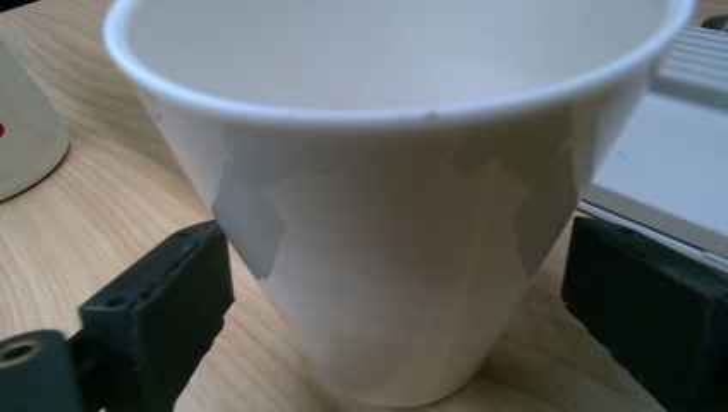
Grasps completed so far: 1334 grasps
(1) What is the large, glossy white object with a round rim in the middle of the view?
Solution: A cup
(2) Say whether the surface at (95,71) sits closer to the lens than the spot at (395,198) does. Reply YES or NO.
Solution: NO.
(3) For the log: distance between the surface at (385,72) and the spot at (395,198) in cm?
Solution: About 7.0 centimeters.
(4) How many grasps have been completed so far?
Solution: So far, 1334 grasps have been completed.
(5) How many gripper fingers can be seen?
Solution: Two
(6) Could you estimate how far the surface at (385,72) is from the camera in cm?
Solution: About 10.2 centimeters.
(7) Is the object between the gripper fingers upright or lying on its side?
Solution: Upright
